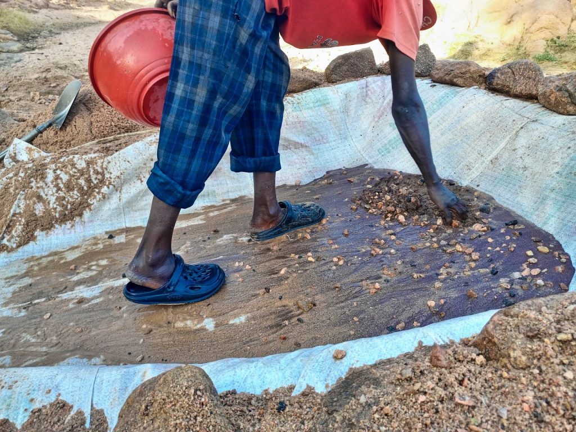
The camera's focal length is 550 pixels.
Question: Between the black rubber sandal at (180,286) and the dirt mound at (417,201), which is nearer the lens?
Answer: black rubber sandal

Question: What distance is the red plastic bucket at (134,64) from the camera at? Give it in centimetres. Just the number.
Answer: 144

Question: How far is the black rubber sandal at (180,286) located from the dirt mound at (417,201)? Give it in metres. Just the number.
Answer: 0.85

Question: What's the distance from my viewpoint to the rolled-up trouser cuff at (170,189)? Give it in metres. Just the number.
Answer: 1.37

